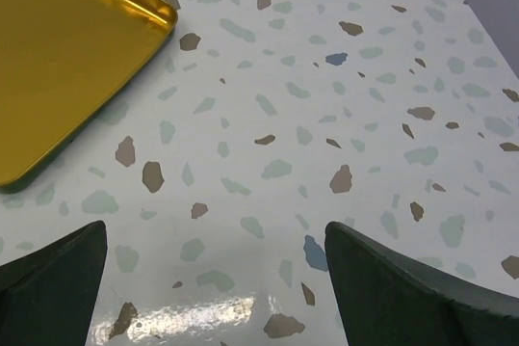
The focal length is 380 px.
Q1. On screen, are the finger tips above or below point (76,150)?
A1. below

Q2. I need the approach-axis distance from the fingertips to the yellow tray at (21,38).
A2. 161 mm

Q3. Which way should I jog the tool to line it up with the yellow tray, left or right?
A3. left

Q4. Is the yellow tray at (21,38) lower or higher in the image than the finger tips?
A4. higher

